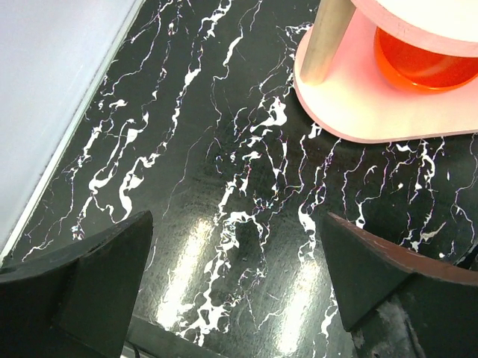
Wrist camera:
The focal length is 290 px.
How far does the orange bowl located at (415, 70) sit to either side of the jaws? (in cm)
18.9 cm to the right
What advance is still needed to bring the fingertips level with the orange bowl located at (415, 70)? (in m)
0.211 m
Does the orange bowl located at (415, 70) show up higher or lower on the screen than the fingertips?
higher
